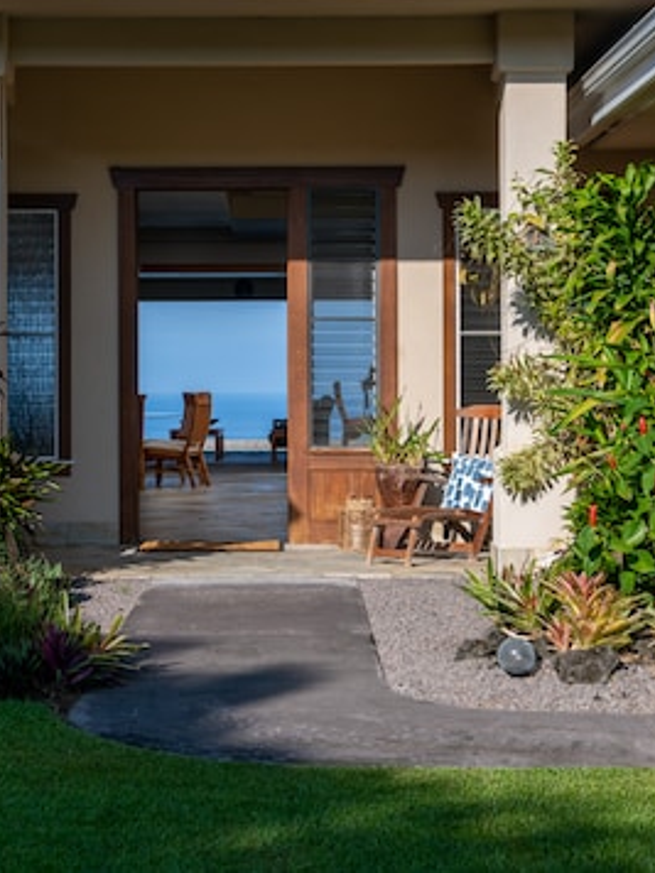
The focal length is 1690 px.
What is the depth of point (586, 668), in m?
6.938
